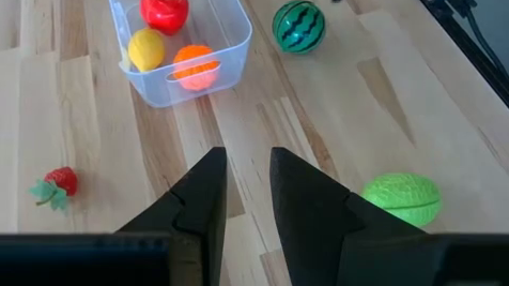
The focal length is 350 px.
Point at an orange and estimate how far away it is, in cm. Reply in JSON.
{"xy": [197, 76], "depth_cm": 35.8}
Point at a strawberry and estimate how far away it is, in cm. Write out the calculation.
Position in the image: (52, 189)
Opposite edges: (45, 174), (66, 204)
Apparent span = √((66 − 45)² + (204 − 174)²) = 37 px
Actual span ≈ 3.6 cm
Distance from the camera = focal length × actual span ÷ apparent span = 350 × 3.6 ÷ 37 = 34.1 cm
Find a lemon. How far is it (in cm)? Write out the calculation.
Position in the image: (145, 46)
Opposite edges: (128, 49), (164, 49)
Apparent span = 164 − 128 = 36 px
Actual span ≈ 3.9 cm
Distance from the camera = focal length × actual span ÷ apparent span = 350 × 3.9 ÷ 36 = 37.9 cm
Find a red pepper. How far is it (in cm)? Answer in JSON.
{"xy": [164, 5], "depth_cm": 40.7}
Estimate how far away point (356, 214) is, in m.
0.065
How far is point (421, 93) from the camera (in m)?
0.397
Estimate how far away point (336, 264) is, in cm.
6.2
